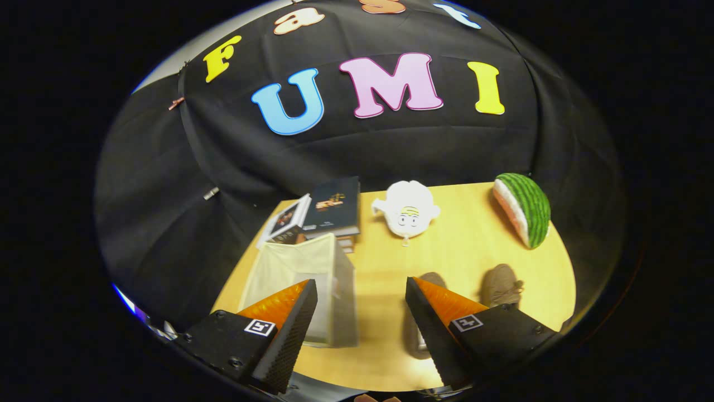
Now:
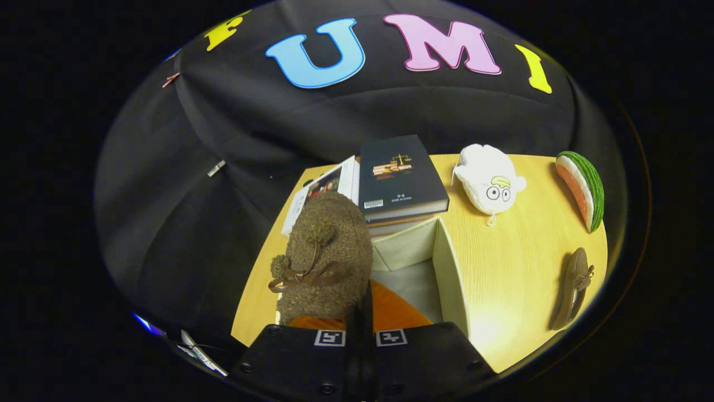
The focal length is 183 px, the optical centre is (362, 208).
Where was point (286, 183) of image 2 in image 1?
[266, 211]
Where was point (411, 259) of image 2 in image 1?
[330, 267]
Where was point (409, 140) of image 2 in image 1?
[350, 181]
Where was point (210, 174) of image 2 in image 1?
[205, 197]
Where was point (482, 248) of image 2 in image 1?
[394, 264]
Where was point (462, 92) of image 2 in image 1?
[404, 134]
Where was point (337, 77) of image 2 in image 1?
[303, 127]
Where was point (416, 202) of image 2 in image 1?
[335, 227]
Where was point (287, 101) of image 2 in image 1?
[267, 145]
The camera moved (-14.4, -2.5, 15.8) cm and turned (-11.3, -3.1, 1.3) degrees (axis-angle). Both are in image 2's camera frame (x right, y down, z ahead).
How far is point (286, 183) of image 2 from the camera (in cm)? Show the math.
In image 1: (266, 211)
Lens distortion: too large to triangulate
Depth by eye ≈ 83.6 cm
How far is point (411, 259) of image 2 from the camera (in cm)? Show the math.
In image 1: (330, 267)
Lens distortion: too large to triangulate
Depth by eye ≈ 31.4 cm
